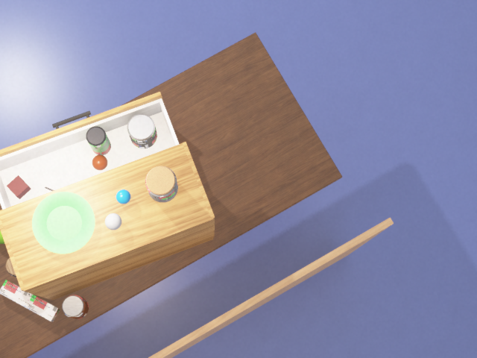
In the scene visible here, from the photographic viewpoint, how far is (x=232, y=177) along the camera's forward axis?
2955 mm

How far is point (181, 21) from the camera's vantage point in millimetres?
3769

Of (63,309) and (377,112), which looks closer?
(63,309)

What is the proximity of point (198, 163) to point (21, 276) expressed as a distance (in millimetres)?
740

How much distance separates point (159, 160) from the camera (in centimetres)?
249.5

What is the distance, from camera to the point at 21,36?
3739 mm

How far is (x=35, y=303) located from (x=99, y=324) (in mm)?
747

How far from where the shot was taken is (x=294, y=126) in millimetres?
2989

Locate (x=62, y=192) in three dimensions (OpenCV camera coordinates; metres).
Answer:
(-0.450, 0.033, 2.456)

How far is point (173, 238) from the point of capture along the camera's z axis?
8.325ft

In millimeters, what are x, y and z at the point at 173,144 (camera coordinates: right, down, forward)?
(-180, -96, 2652)

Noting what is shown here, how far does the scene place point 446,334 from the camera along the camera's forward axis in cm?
358.3

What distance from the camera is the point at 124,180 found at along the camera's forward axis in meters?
2.48

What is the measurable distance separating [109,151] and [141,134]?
0.465 ft

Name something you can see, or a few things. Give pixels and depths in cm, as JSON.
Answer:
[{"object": "cube", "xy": [19, 187], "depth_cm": 257.6}, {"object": "ball", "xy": [113, 221], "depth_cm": 242.1}]

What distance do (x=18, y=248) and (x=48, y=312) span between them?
44.0 cm

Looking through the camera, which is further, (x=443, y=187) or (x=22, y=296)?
(x=443, y=187)

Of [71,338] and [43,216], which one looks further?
[71,338]
